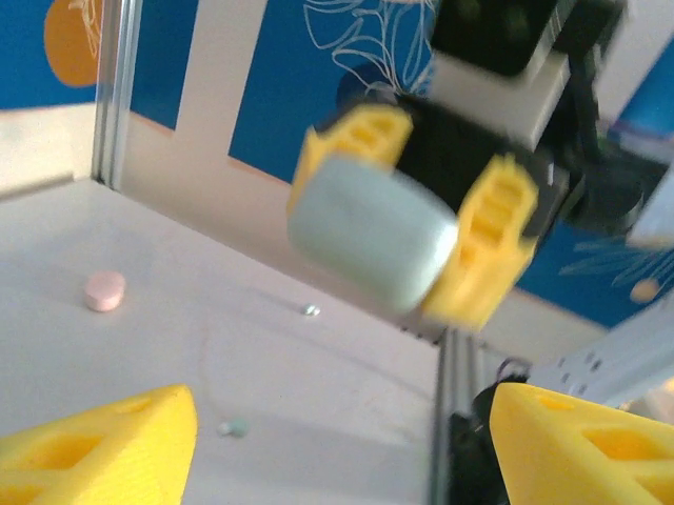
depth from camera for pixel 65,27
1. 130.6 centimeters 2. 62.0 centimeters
2.
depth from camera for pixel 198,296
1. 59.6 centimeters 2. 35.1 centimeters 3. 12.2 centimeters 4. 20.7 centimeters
1.
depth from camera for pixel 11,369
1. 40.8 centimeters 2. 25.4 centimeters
1.
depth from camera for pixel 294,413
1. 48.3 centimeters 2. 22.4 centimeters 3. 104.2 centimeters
1.
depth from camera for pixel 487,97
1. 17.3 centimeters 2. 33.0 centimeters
1.
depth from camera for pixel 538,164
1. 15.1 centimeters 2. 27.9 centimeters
1.
